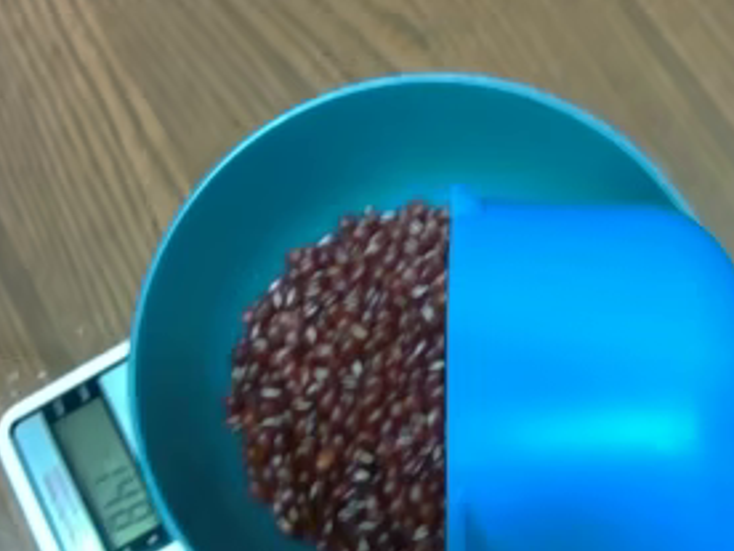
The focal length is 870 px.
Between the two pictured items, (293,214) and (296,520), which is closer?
(296,520)

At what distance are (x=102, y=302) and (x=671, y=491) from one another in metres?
0.284

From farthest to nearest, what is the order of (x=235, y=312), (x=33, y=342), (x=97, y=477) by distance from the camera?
(x=33, y=342), (x=97, y=477), (x=235, y=312)

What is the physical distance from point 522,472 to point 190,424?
0.542ft

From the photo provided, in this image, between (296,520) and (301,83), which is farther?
(301,83)

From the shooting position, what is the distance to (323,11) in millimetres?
384

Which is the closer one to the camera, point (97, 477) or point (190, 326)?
point (190, 326)

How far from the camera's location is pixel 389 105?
0.265 metres

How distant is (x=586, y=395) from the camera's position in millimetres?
113

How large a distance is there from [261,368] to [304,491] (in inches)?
1.61

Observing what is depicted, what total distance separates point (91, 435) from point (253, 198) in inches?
4.53

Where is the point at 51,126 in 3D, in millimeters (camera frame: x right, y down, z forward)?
(-128, -61, 378)

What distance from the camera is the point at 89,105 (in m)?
0.380

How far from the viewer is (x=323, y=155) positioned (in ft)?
0.905

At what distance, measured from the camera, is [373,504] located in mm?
269

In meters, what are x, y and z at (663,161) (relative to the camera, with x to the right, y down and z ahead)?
(0.125, -0.048, 0.352)

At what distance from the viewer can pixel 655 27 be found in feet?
1.212

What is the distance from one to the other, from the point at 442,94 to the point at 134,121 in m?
0.165

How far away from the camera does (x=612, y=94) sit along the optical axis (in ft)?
1.188

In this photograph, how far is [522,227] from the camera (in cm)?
13.2

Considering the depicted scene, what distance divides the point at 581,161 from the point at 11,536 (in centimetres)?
24.6

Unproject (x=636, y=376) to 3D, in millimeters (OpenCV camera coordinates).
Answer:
(37, 14, 113)

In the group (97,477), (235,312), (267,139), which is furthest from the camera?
(97,477)
